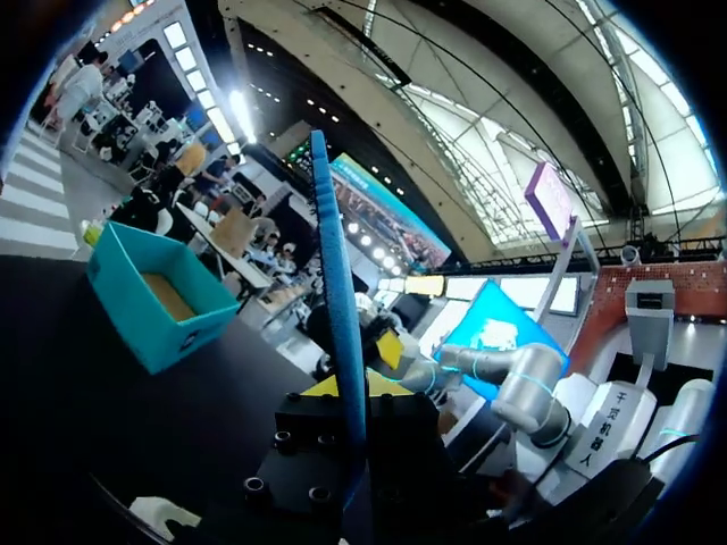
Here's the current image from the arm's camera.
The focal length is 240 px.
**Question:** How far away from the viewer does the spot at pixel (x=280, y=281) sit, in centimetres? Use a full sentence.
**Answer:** The spot at pixel (x=280, y=281) is at a depth of 369.2 centimetres.

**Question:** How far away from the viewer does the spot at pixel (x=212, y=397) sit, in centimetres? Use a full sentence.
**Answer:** The spot at pixel (x=212, y=397) is at a depth of 40.6 centimetres.

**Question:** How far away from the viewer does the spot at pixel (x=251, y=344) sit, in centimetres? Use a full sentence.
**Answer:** The spot at pixel (x=251, y=344) is at a depth of 82.0 centimetres.

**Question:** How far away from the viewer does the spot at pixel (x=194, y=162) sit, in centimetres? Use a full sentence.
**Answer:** The spot at pixel (x=194, y=162) is at a depth of 342.9 centimetres.

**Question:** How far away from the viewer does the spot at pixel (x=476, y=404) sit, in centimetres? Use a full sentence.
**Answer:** The spot at pixel (x=476, y=404) is at a depth of 164.6 centimetres.

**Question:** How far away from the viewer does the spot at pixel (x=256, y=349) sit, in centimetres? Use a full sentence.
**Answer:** The spot at pixel (x=256, y=349) is at a depth of 81.6 centimetres.

